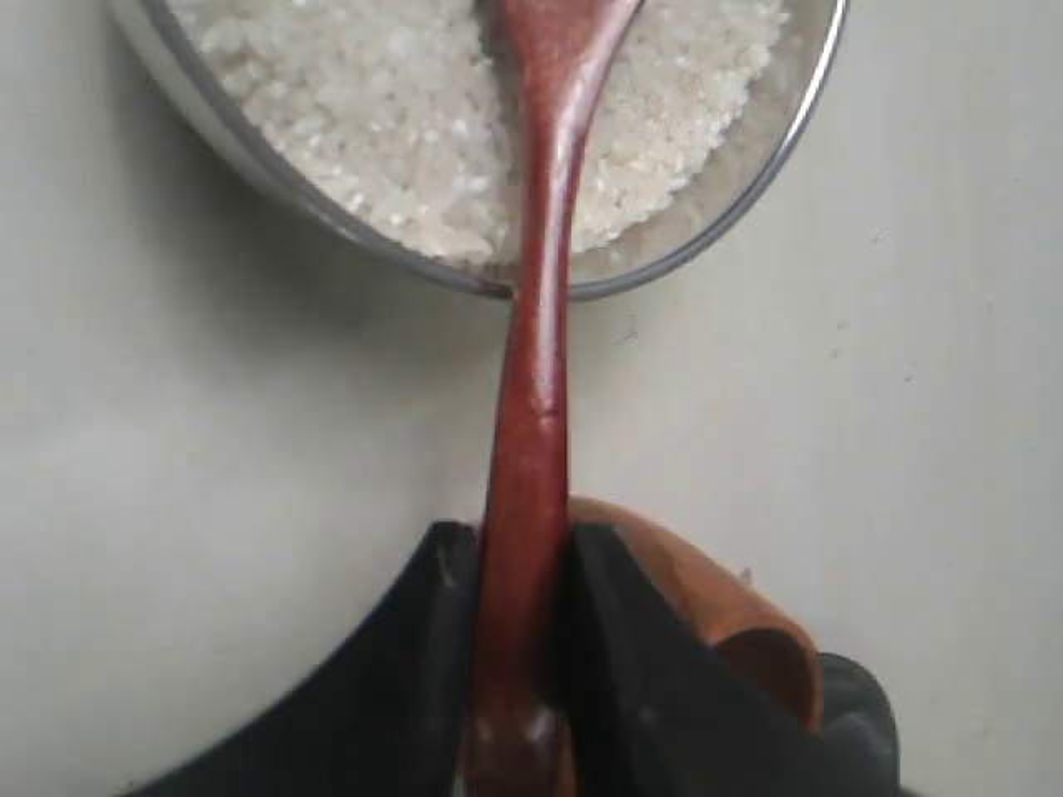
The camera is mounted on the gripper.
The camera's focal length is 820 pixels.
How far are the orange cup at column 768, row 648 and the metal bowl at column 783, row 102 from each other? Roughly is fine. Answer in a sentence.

It comes to 0.12 m.

